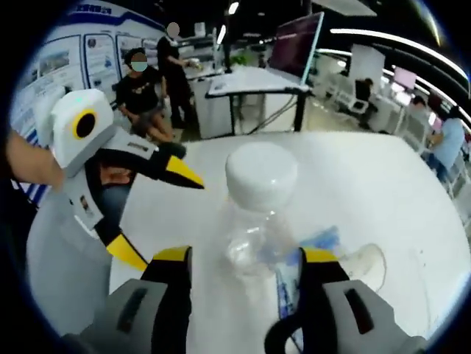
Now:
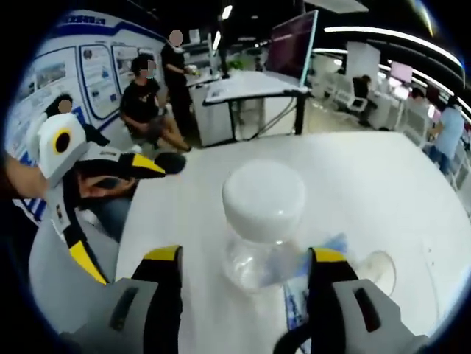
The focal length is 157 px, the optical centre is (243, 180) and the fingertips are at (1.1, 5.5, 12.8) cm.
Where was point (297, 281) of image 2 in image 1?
[289, 270]
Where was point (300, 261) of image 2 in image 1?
[292, 252]
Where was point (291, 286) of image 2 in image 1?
[283, 275]
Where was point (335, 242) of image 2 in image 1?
[327, 234]
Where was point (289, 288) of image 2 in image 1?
[281, 277]
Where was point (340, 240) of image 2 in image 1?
[332, 232]
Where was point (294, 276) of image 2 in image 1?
[286, 265]
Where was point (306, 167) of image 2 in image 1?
[303, 163]
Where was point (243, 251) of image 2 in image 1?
[240, 235]
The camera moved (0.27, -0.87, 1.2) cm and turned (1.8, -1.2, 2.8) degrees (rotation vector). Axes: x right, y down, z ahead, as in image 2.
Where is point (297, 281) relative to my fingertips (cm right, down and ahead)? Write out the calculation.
In image 1: (289, 270)
Lens distortion: too large to triangulate
Depth: about 16.0 cm
Right of the camera: about 6.9 cm
Down from the camera: about 12.9 cm
Offset = (right, down, depth) - fingertips = (6.9, 12.9, 16.0) - (1.1, 5.5, 12.8) = (5.8, 7.4, 3.2) cm
Would the fingertips close on that exact spot? no
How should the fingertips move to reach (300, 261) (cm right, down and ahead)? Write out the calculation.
In image 1: (292, 252)
Lens distortion: too large to triangulate
Depth: about 18.0 cm
Right of the camera: about 7.7 cm
Down from the camera: about 10.9 cm
Offset = (right, down, depth) - fingertips = (7.7, 10.9, 18.0) - (1.1, 5.5, 12.8) = (6.6, 5.4, 5.2) cm
Would the fingertips close on that exact spot? no
